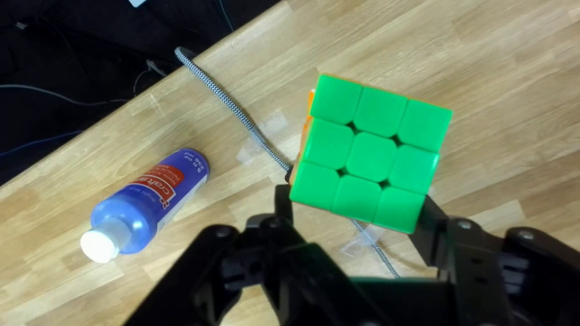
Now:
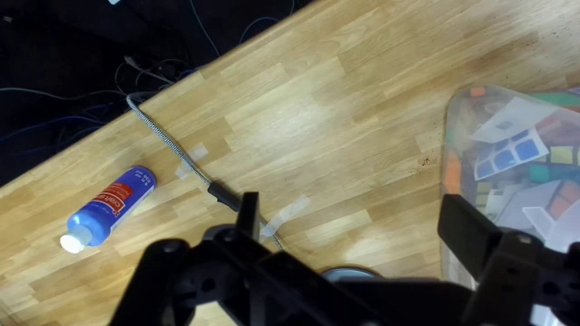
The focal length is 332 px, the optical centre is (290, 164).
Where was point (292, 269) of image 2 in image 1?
on the gripper
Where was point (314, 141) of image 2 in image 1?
[448, 98]
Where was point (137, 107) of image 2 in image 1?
[191, 60]
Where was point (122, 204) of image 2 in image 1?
[172, 192]
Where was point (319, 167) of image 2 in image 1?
[452, 137]
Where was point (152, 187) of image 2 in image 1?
[205, 177]
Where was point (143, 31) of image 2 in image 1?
[167, 35]
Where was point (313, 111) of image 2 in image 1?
[453, 49]
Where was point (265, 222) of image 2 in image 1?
[364, 224]
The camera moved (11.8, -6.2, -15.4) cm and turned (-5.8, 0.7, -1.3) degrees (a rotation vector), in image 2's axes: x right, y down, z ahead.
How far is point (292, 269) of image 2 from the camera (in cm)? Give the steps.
Same point in image 1: it moves with the camera, so can't triangulate
Depth by eye ≈ 9.1 cm
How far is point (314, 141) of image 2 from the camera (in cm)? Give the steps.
Same point in image 1: (448, 98)
Lens distortion: small
Corrected for the turn = (448, 98) rotated by (5.8, -0.7, 1.3) degrees = (449, 66)
Parallax in x = 449 - 314 = 135 px
Pixels from centre = 449 - 290 = 159 px
Depth = (focal length * move right - pixels from centre * move ahead) / parallax = (332 * 11.8 - 159 * (-15.4)) / 135 = (3917.6 - (-2448.6)) / 135 = 6366.2 / 135 = 47.2 cm
